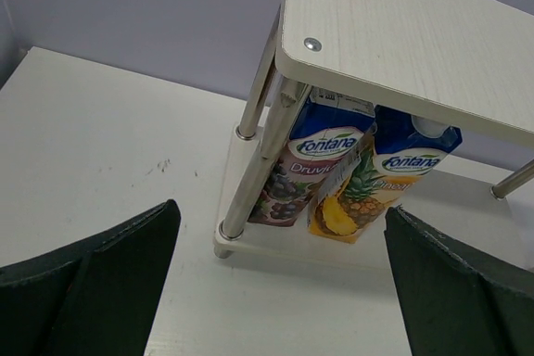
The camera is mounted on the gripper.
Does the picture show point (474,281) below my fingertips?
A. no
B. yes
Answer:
B
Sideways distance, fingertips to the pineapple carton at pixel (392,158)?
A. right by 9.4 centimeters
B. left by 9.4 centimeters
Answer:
A
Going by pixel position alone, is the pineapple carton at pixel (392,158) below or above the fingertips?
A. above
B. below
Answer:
A
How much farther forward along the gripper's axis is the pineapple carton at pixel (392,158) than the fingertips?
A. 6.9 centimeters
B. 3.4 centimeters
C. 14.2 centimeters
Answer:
C
